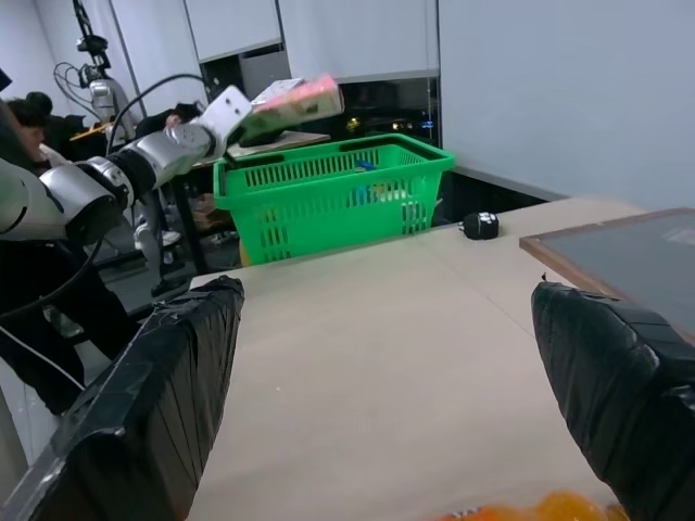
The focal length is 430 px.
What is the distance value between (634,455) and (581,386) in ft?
0.049

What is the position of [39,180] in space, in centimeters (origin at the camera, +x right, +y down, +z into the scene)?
(-27.7, -7.3, 38.7)

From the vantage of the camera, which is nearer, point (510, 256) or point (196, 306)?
point (196, 306)

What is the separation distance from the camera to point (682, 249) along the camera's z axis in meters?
0.528

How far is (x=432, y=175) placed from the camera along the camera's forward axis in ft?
2.389

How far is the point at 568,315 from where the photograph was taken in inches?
3.32

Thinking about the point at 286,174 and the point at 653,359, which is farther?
the point at 286,174

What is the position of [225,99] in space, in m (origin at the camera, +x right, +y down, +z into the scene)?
(-0.166, -0.229, 0.604)

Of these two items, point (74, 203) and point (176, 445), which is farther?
point (74, 203)

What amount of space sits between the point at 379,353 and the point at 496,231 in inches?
13.14

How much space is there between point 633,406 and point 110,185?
18.96 inches

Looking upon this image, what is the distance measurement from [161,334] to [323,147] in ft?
2.747

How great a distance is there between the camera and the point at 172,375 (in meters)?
0.063

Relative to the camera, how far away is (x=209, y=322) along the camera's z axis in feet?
0.258

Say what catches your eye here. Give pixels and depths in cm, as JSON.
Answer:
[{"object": "bright green lattice plastic basket", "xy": [331, 200], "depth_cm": 68.9}]

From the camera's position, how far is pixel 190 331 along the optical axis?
0.233 ft

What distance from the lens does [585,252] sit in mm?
559

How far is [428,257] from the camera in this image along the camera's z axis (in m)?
0.647
